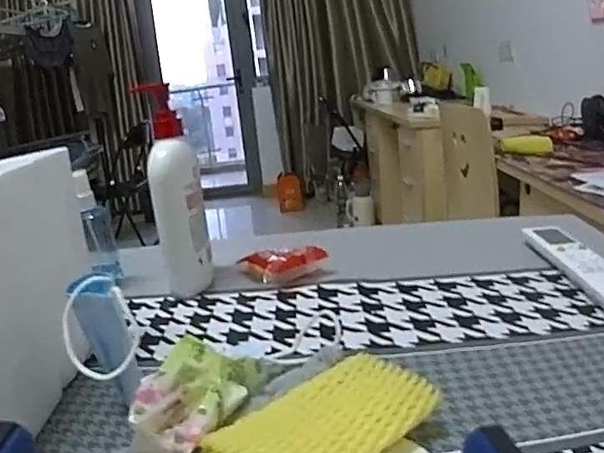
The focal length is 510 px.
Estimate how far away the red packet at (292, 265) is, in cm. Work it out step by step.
True size ≈ 8.3 cm
Endpoints: (242, 271), (326, 261)
Size in the image = √((326 - 242)² + (271 - 261)²) = 85 px
Distance from the camera = focal length × true size / size in the image = 510 × 8.3 / 85 = 49.8 cm
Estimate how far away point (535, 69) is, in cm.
170.3
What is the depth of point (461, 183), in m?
1.222
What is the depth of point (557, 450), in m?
0.228
